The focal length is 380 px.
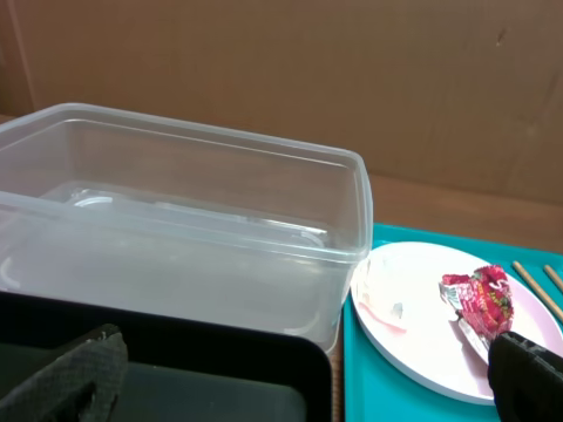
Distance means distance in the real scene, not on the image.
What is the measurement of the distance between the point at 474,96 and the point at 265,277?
1.485 ft

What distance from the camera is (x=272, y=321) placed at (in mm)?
282

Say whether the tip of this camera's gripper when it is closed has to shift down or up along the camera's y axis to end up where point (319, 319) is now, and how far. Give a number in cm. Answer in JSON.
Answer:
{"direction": "down", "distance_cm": 4.7}

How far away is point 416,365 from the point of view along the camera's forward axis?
283 mm

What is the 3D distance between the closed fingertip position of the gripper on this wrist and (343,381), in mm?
189

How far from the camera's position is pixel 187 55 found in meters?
0.569

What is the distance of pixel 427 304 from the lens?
0.348m

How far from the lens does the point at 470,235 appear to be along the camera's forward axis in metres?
0.483

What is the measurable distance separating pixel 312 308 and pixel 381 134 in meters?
0.384

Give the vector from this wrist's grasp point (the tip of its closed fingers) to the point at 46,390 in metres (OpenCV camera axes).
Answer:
(-0.048, -0.002, -0.024)

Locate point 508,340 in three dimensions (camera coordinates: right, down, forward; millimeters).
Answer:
(53, 30, 84)

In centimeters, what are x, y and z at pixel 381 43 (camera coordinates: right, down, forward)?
(13.9, -23.1, 51.7)

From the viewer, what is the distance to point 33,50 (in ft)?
1.986

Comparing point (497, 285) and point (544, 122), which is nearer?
point (497, 285)

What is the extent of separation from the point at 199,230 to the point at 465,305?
0.237 meters

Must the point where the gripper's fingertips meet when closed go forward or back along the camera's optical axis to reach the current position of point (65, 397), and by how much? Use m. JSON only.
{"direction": "back", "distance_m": 0.019}

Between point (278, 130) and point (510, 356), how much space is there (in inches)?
21.59

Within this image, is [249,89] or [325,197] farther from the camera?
[249,89]

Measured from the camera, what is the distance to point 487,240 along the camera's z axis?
0.474 meters

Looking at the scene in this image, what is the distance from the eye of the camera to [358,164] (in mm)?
363

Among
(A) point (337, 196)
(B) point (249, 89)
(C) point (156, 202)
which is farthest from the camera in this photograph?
(B) point (249, 89)

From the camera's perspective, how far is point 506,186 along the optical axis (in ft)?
1.960

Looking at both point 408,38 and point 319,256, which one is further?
point 408,38

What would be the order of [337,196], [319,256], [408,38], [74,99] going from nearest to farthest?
[319,256], [337,196], [408,38], [74,99]

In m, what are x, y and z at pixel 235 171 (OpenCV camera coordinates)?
(-0.049, -0.042, 0.416)

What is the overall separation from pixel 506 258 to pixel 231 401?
354 mm

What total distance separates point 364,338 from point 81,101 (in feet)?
1.902
